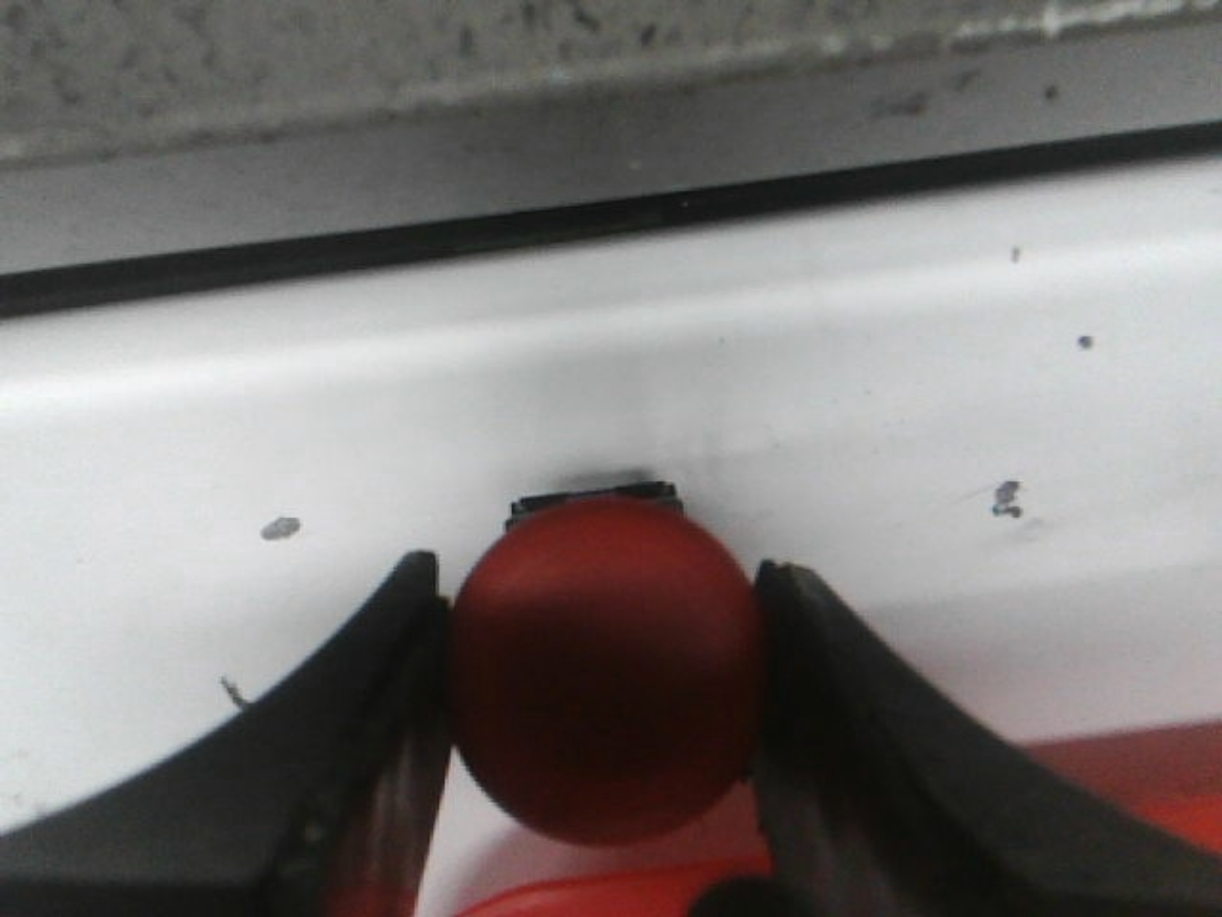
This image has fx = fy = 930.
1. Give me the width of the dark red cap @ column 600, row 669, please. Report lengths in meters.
0.035 m.
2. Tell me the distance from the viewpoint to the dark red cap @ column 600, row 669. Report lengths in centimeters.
10.3 cm.
